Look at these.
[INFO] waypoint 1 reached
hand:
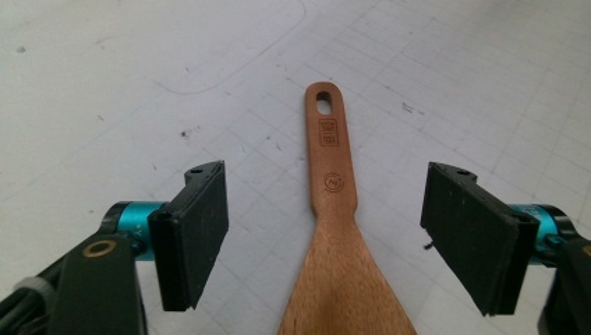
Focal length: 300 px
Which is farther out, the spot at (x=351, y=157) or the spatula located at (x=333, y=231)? the spot at (x=351, y=157)
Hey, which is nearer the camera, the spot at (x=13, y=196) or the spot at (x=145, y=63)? the spot at (x=13, y=196)
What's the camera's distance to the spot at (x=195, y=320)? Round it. 14 cm
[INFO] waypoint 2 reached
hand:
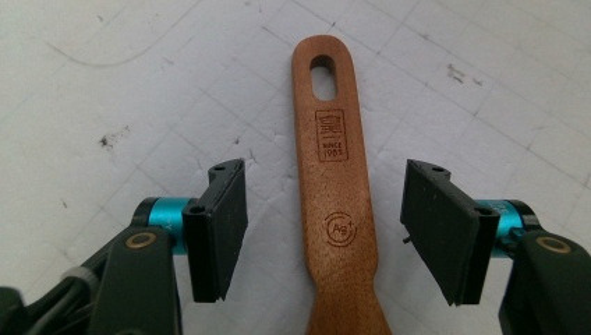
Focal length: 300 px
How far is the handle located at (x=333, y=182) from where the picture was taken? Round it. 11 cm
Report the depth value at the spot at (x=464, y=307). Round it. 11 cm
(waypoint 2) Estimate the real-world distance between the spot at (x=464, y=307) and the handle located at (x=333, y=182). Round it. 6 cm
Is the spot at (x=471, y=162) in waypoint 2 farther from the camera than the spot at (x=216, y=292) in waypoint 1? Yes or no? no
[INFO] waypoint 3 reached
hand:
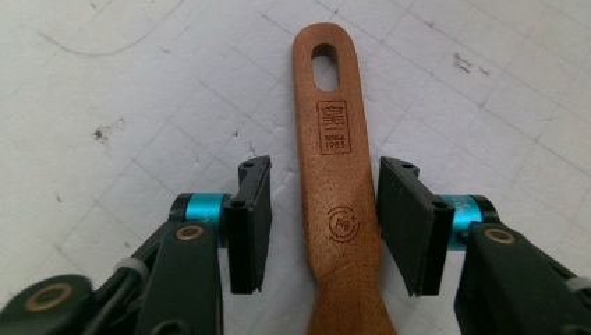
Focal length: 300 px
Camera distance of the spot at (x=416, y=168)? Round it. 9 cm
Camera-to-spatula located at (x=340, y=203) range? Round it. 10 cm
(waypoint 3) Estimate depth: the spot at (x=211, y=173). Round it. 11 cm
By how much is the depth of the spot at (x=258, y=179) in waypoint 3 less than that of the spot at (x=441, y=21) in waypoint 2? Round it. 5 cm
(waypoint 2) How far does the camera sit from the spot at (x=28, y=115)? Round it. 12 cm
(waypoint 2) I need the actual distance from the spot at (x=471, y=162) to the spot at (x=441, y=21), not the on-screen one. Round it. 7 cm
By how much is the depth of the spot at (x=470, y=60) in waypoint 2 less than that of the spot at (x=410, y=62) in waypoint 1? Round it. 10 cm
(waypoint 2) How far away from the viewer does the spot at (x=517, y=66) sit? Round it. 13 cm
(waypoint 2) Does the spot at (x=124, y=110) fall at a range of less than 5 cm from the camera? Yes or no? no
